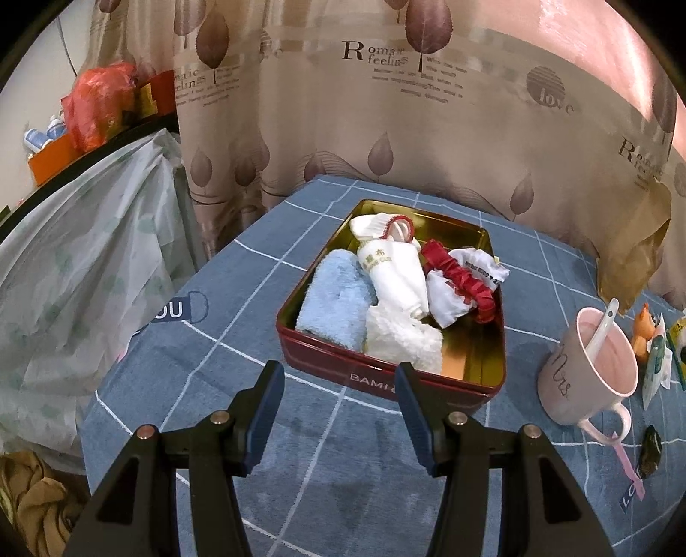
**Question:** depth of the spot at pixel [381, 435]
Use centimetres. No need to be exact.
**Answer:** Around 17 centimetres.

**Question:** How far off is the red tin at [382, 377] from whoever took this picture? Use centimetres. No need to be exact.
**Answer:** Looks like 17 centimetres.

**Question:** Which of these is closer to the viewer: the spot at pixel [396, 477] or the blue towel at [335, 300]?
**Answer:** The spot at pixel [396, 477] is closer.

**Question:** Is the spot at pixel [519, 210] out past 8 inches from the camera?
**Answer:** Yes

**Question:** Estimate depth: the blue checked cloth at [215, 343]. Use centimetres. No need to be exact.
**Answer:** 22 centimetres or so.

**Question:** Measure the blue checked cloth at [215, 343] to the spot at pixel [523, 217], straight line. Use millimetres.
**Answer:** 552 millimetres or so.

